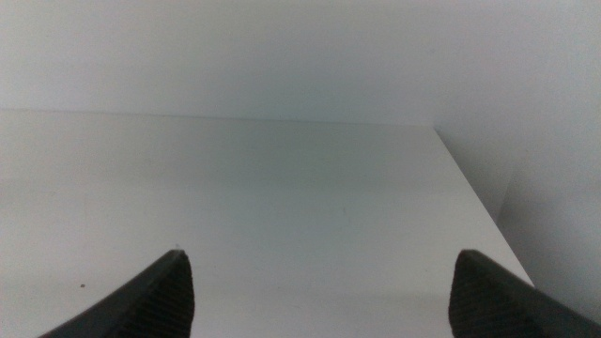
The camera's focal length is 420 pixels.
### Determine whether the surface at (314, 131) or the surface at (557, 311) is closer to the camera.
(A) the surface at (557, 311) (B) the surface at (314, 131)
(A)

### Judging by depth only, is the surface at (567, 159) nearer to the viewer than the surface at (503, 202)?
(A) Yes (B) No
(A)

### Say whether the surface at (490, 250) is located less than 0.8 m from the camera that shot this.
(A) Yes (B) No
(A)

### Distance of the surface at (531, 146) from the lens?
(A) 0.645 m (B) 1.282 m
(A)

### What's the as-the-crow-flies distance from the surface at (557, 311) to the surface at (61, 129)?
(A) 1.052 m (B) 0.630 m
(B)

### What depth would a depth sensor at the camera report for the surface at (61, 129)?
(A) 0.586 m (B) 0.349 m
(A)

